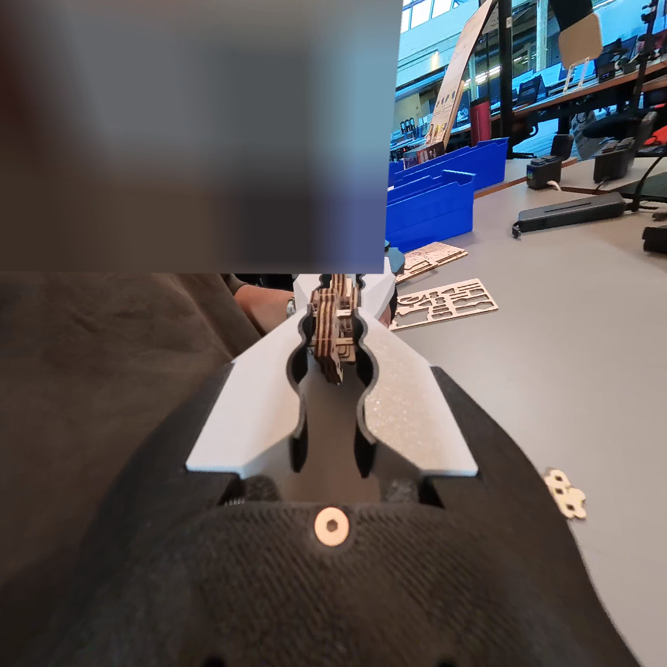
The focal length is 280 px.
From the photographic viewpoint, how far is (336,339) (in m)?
0.145

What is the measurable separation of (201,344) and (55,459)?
135 millimetres

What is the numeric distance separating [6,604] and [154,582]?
16.3 centimetres

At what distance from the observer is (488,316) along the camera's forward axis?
1.058 feet

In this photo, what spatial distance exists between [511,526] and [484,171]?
0.952 meters

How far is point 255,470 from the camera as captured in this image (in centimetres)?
6.4

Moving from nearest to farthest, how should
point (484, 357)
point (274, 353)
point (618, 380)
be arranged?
1. point (274, 353)
2. point (618, 380)
3. point (484, 357)

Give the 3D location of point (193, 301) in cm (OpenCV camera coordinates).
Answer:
(-14.4, -3.3, 28.7)

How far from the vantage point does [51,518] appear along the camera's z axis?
0.469 ft

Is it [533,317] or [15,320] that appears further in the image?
[533,317]

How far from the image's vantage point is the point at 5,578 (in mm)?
125

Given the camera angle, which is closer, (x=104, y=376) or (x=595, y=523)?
(x=595, y=523)

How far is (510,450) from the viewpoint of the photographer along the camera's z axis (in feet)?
0.221

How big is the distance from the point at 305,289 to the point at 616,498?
0.216 m

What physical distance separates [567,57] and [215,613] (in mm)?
3204

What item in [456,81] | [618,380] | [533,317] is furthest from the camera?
[456,81]

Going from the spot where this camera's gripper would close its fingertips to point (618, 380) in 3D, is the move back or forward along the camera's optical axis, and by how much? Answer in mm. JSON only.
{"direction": "forward", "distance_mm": 56}

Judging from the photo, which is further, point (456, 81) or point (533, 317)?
point (456, 81)

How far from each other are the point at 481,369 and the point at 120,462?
29.1 centimetres

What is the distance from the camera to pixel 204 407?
0.255ft

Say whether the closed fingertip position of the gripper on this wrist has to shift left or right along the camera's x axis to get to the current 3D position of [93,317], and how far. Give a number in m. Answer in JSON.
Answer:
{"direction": "left", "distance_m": 0.162}

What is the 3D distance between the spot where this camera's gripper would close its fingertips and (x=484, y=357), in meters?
0.194

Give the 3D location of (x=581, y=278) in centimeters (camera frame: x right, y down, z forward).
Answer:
(28.6, -6.3, 32.2)

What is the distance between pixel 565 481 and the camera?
0.549 feet

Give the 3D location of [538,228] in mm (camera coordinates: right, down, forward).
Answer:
(341, -174, 466)

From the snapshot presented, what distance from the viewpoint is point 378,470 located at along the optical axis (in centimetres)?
7.5

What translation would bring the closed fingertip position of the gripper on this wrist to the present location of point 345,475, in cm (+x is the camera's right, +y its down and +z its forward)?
(1.0, 12.6, 6.8)
